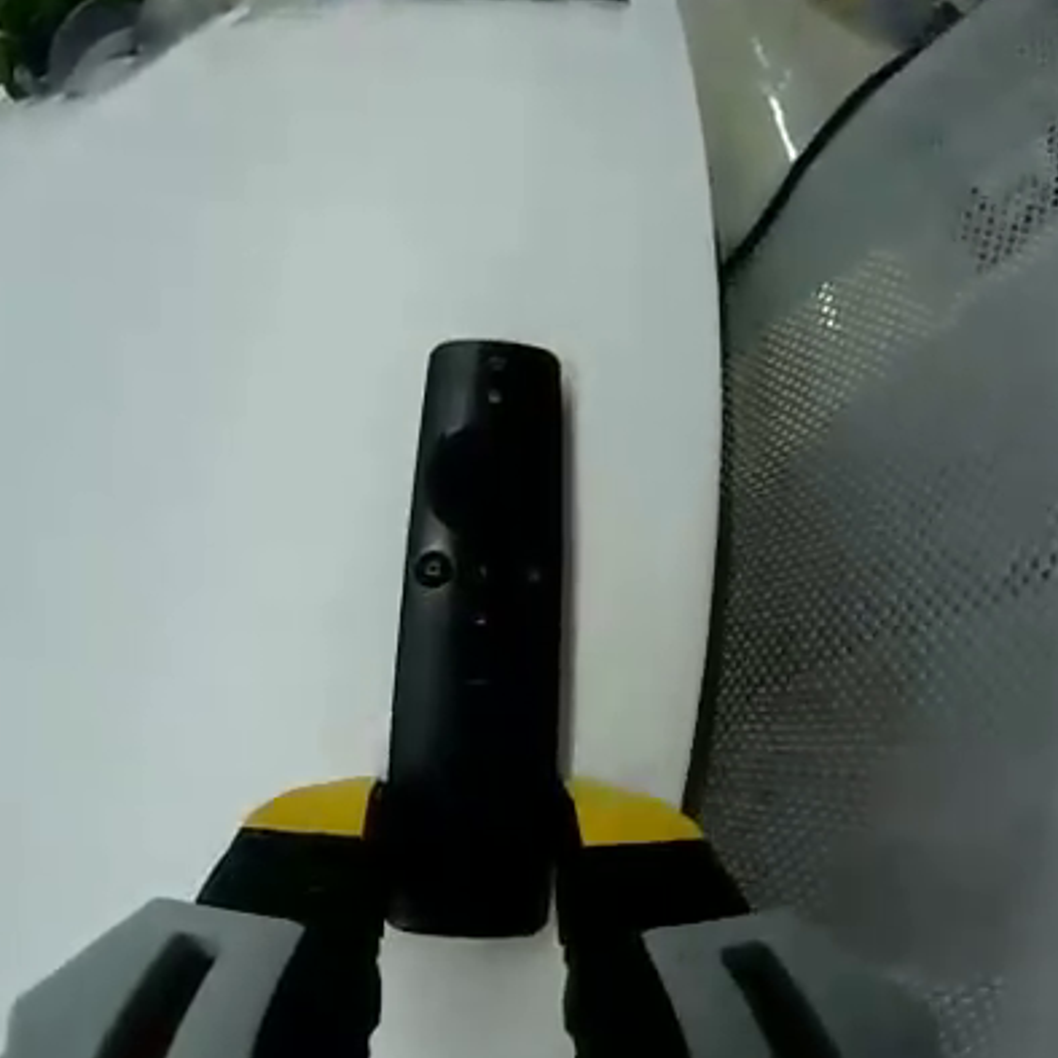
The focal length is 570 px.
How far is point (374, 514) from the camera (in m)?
0.151
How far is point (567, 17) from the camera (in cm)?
29.9
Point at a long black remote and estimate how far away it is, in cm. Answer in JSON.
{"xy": [473, 801], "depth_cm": 10.2}
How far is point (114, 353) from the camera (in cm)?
17.8
